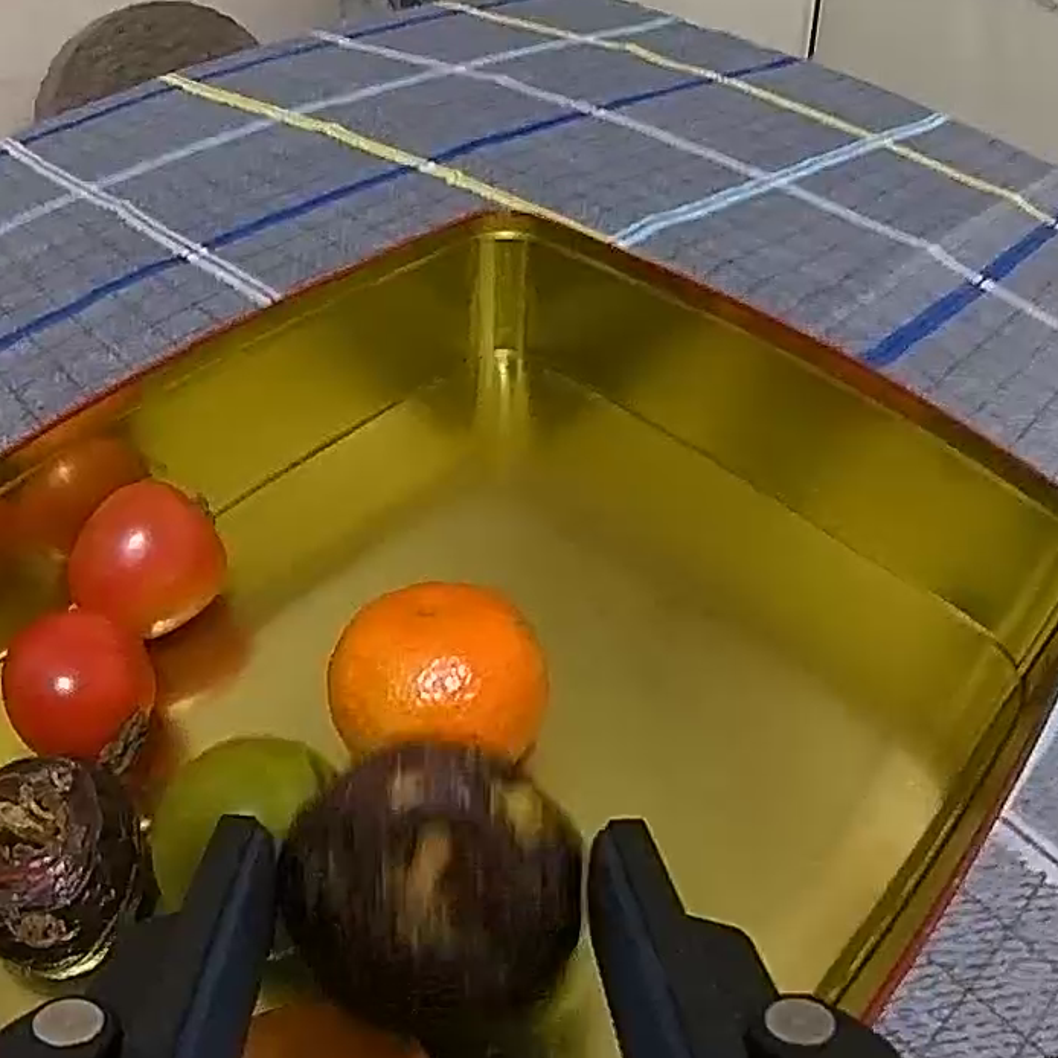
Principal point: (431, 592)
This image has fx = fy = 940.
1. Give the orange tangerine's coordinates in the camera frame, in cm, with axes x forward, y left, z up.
[15.7, -0.2, -1.1]
